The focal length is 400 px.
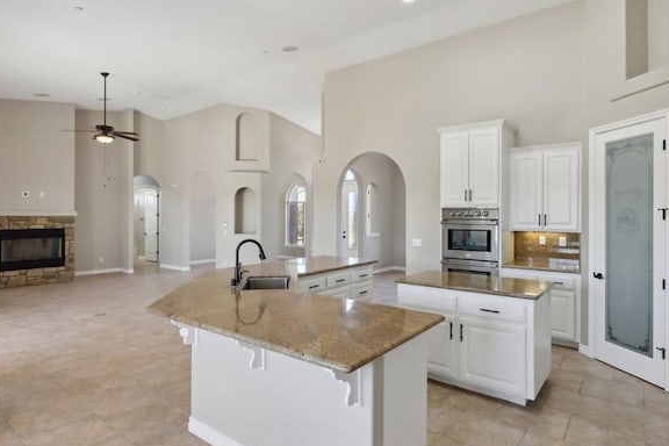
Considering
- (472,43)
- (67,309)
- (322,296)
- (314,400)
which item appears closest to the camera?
(314,400)

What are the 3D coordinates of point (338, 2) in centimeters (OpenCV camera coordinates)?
(5, -266, 484)

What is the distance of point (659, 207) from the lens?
11.2ft

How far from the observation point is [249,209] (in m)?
10.2

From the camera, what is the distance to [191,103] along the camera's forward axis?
31.3 feet

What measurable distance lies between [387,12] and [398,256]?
6.45m

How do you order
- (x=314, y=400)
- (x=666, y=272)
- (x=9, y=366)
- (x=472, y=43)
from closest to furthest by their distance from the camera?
1. (x=314, y=400)
2. (x=666, y=272)
3. (x=9, y=366)
4. (x=472, y=43)

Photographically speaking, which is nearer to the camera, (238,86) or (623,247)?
(623,247)

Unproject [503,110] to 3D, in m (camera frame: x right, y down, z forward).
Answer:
(2.17, -1.44, 5.10)

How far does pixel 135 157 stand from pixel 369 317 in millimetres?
9943

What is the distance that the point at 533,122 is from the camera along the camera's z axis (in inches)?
192

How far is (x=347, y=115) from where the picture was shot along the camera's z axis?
671 cm

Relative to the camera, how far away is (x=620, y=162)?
3.81 metres

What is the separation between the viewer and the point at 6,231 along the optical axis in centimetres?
832

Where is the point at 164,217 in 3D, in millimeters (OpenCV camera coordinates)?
(-4563, -145, 10996)

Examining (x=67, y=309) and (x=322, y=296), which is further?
(x=67, y=309)

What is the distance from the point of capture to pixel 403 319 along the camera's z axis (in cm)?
213

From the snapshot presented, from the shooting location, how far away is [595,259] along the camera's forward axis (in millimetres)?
4046

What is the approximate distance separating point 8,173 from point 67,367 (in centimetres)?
623

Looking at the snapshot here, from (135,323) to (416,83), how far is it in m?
5.21

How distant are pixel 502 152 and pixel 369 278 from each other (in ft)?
6.92

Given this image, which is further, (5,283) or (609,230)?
(5,283)

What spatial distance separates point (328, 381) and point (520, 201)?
12.2ft
